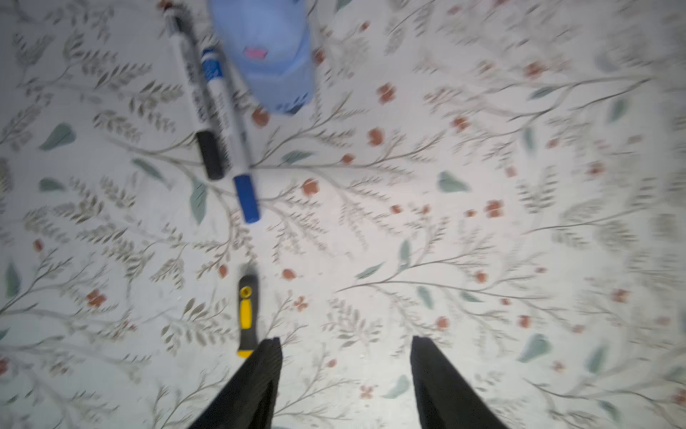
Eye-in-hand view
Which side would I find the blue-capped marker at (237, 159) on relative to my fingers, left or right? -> Left.
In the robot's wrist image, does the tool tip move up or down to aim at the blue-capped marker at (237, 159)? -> Up.
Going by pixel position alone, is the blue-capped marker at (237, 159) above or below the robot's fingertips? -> Above.
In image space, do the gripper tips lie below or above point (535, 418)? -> Above.
